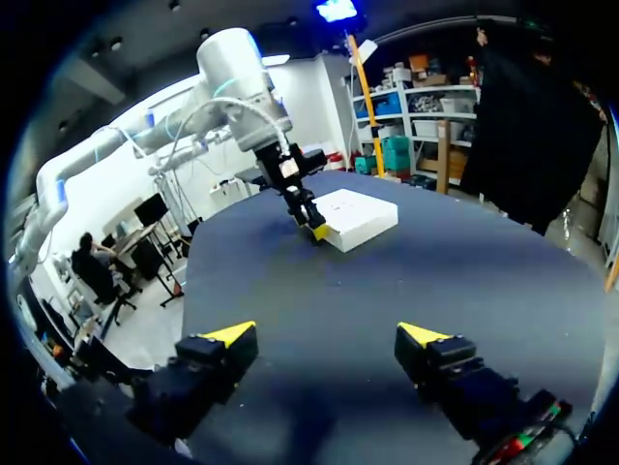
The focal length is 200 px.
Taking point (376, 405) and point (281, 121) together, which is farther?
point (281, 121)

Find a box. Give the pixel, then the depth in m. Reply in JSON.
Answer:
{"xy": [363, 218], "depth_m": 0.370}

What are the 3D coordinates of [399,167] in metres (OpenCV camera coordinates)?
(1.102, -1.176, 2.615)

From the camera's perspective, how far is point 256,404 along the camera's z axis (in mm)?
167

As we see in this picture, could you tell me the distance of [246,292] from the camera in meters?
0.337

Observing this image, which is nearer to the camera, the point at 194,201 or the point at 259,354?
the point at 259,354

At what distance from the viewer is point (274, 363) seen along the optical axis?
212 mm

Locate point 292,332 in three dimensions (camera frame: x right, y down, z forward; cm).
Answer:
(-4.1, 11.0, 24.8)

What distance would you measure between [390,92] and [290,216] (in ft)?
9.793

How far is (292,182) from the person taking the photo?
12.63 inches

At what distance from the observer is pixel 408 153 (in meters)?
2.577

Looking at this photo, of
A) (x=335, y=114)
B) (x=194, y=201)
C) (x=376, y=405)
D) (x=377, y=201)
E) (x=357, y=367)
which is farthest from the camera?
(x=335, y=114)

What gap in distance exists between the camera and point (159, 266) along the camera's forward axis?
7.020 ft

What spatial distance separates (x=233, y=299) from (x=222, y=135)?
7.739ft

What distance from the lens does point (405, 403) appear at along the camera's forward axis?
0.141 metres

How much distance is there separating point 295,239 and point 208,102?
0.338m

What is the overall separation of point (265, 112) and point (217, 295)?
328 mm

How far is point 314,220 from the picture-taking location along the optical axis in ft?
1.129
